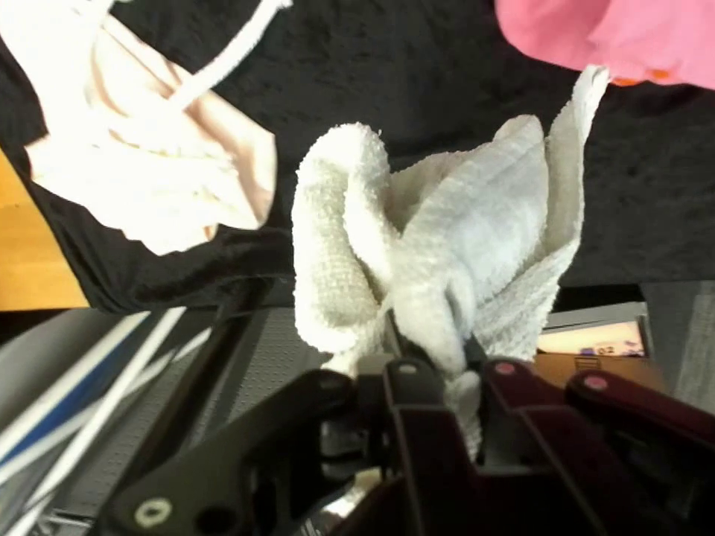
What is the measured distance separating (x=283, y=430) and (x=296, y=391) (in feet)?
0.047

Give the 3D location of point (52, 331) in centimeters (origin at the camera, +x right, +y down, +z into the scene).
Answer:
(-77.1, 16.1, 133.8)

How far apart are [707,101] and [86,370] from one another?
3.696 feet

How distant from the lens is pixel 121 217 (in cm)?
52.0

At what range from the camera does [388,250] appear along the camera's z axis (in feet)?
0.547

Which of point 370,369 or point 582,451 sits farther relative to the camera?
point 370,369

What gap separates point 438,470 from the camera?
0.087 meters

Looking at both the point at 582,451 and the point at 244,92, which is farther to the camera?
the point at 244,92

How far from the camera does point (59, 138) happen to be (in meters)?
0.500

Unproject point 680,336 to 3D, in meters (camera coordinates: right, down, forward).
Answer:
(0.669, 0.142, 1.176)

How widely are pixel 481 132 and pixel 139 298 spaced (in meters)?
0.439

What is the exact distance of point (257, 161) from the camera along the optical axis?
1.614ft

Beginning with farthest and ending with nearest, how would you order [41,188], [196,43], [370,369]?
[41,188], [196,43], [370,369]

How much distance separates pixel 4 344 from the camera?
38.68 inches

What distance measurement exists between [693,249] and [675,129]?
4.32 inches

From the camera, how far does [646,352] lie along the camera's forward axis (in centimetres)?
96.8

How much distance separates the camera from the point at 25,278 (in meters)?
0.681

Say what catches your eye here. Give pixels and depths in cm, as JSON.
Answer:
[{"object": "crumpled off-white terry towel", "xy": [487, 208], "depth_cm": 16.2}]
